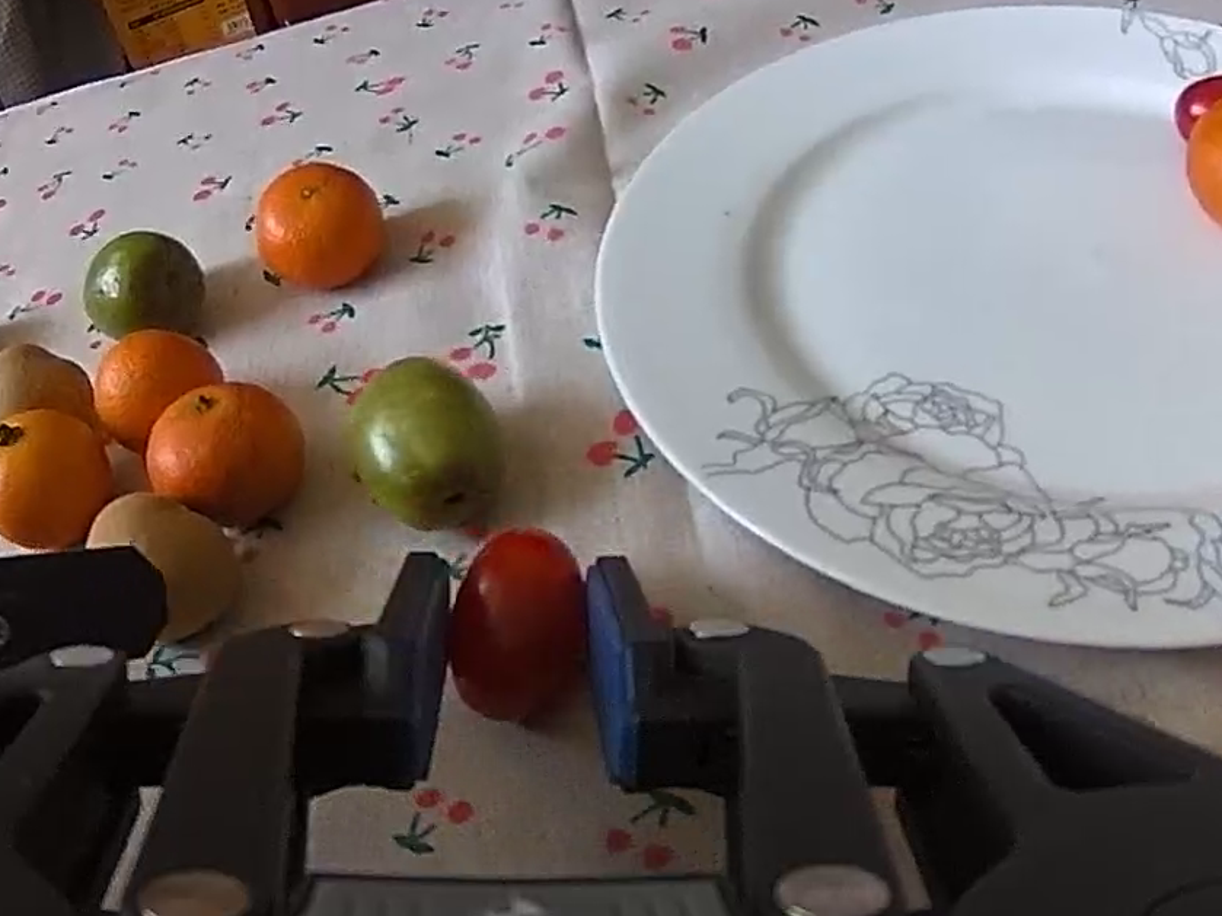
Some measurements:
- Suppose the orange at (222, 453) gets flicked horizontally so it leaves the picture as soon as possible. Does it go right or left?
= left
- Suppose the green fruit at (424, 434) moved straight down the image without any sideways drift. Would it end up in the right half of the frame?
= no
